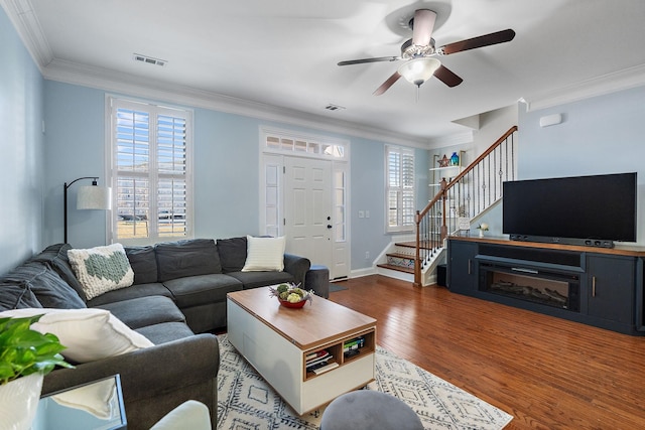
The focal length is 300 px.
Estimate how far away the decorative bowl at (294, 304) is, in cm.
232.0
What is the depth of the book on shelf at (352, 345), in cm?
202.5
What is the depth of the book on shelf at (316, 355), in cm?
185.1
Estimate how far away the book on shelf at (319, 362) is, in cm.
185.3
